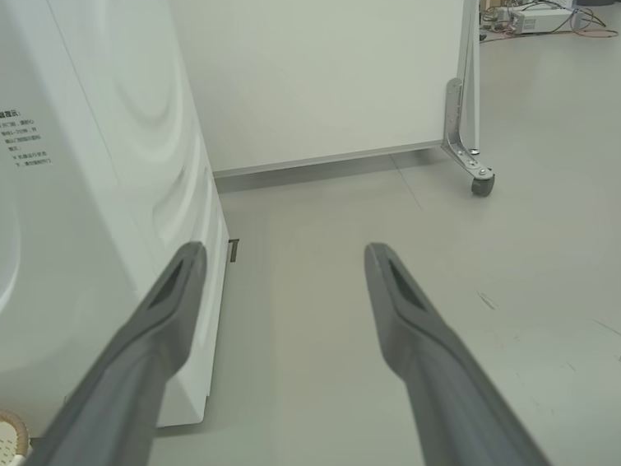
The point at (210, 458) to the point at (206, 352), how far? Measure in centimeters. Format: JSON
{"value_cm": 15.5}
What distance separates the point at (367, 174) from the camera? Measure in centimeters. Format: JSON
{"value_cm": 126.3}
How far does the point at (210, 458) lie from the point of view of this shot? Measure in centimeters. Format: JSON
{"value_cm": 54.4}
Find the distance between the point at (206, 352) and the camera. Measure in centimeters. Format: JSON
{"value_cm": 63.3}
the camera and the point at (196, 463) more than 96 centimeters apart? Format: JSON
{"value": false}
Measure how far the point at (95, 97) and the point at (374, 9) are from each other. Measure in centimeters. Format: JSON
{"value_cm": 83.6}
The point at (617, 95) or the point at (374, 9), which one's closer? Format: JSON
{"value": "point at (374, 9)"}
